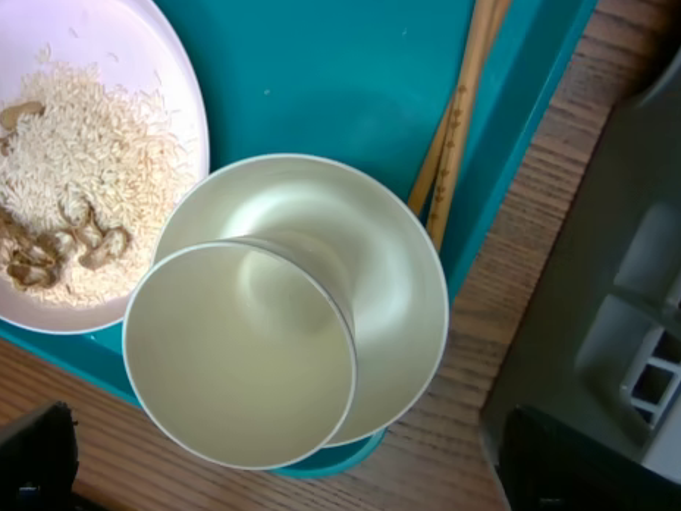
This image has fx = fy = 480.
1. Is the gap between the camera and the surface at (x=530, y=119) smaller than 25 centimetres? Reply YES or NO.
YES
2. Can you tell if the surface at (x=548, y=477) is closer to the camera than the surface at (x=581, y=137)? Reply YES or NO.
YES
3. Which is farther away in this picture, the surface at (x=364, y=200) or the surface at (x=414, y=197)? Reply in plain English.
From the camera's viewpoint, the farther of the surface at (x=364, y=200) and the surface at (x=414, y=197) is the surface at (x=414, y=197).
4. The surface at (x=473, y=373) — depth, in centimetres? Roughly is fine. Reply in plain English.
The camera's distance to the surface at (x=473, y=373) comes out to 23 centimetres.
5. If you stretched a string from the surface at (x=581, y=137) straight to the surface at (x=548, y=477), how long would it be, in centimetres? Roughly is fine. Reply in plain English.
The vector from the surface at (x=581, y=137) to the surface at (x=548, y=477) has a length of 16 centimetres.
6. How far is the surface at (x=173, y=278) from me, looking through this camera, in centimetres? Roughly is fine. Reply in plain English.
The z-distance from the camera to the surface at (x=173, y=278) is 16 centimetres.
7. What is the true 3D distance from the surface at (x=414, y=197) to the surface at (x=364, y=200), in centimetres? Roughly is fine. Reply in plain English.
A string stretched from the surface at (x=414, y=197) to the surface at (x=364, y=200) would measure 4 centimetres.
